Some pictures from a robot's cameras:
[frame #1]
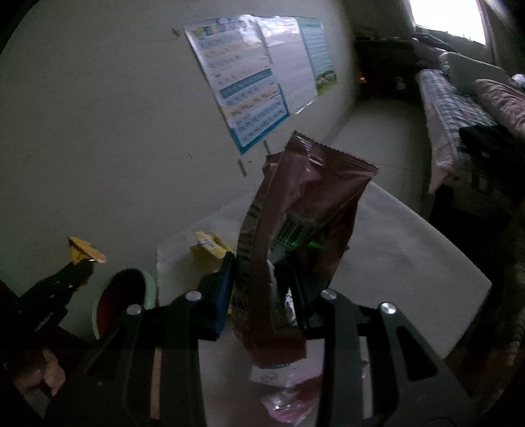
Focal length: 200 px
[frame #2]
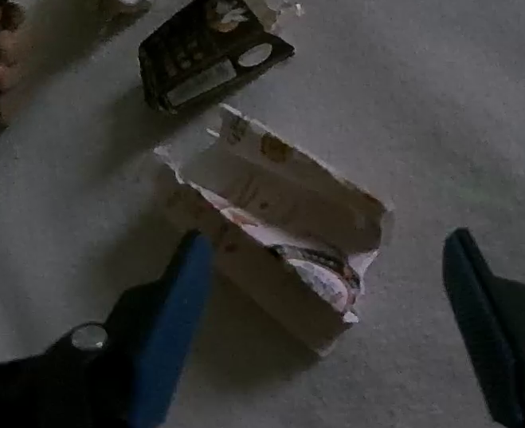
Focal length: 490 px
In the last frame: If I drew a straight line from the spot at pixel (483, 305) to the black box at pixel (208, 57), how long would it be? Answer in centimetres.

17.6cm.

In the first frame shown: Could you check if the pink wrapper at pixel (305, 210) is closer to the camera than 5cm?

No.

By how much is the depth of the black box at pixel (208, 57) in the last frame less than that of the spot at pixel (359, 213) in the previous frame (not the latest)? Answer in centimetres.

13.7cm.

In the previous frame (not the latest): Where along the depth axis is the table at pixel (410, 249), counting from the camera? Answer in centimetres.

26.9cm.

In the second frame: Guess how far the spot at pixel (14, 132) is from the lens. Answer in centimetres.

30.8cm.

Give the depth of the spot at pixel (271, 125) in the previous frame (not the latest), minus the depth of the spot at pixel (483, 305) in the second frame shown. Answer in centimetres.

81.5cm.

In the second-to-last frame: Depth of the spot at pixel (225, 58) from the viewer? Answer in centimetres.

61.8cm.

